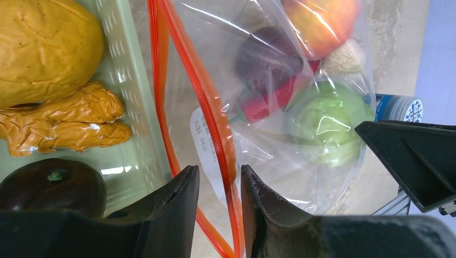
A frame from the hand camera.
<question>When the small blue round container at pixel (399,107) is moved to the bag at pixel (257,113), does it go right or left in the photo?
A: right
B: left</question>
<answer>B</answer>
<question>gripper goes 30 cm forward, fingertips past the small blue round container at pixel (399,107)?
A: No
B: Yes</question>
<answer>B</answer>
